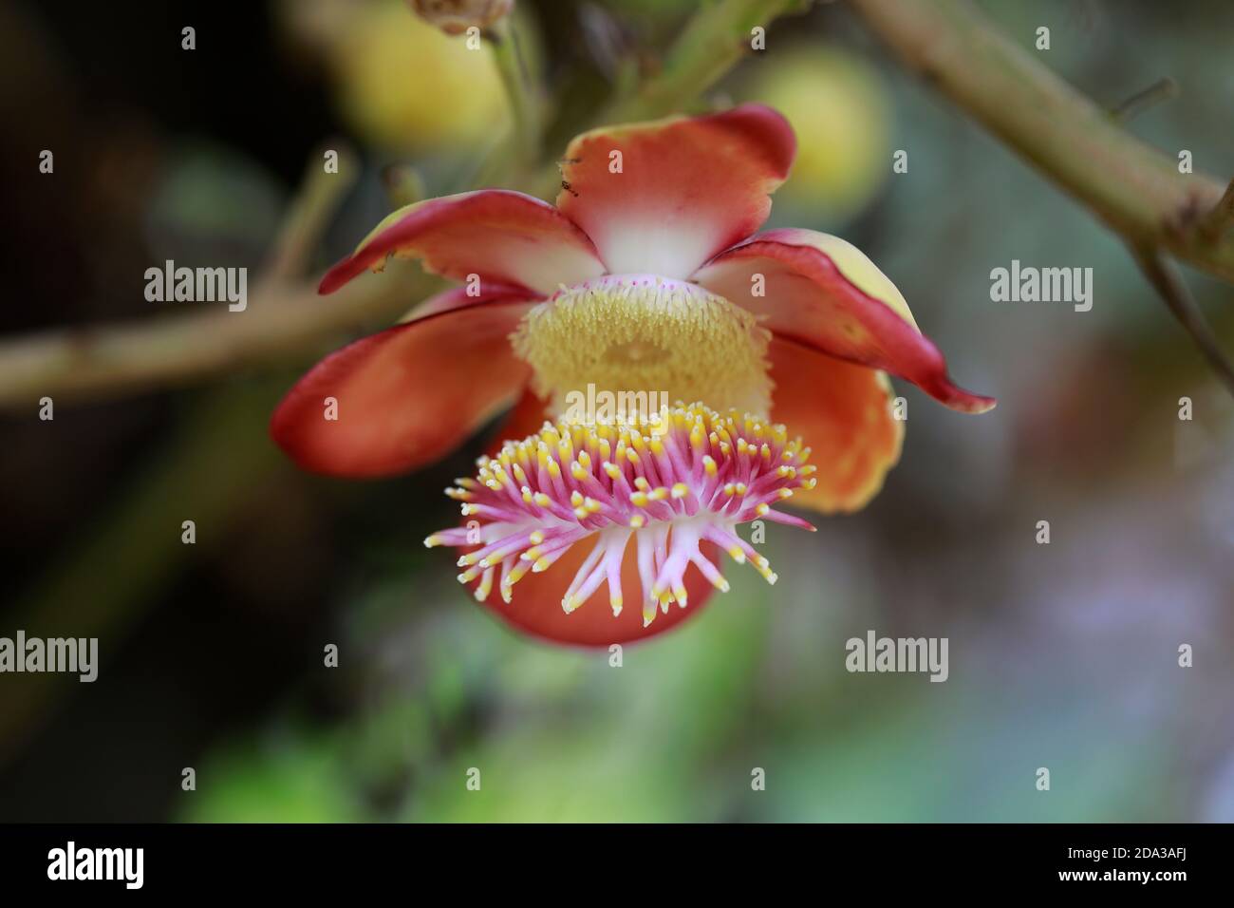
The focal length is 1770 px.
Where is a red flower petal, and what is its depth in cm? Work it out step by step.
Position in the image: (833, 307)
Opposite edges: (727, 250), (994, 401)
Span in the image = sqrt((994 - 727)^2 + (401 - 250)^2) = 307 px
Real span ≈ 4.2 cm
Depth = focal length * real span / span in the image = 1770 * 4.2 / 307 = 24.2 cm
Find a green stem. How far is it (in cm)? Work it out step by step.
Position in the image: (517, 91)
Opposite edges: (501, 20), (531, 160)
Span in the image = sqrt((531 - 501)^2 + (160 - 20)^2) = 143 px
Real span ≈ 2.2 cm
Depth = focal length * real span / span in the image = 1770 * 2.2 / 143 = 27.2 cm
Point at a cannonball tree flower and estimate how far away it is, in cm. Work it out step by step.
Position in the image: (622, 332)
Opposite edges: (276, 441), (904, 298)
Span in the image = sqrt((904 - 276)^2 + (441 - 298)^2) = 644 px
Real span ≈ 9.7 cm
Depth = focal length * real span / span in the image = 1770 * 9.7 / 644 = 26.7 cm
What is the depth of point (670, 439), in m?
0.26
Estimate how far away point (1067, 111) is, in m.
0.26
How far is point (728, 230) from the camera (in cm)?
25.5
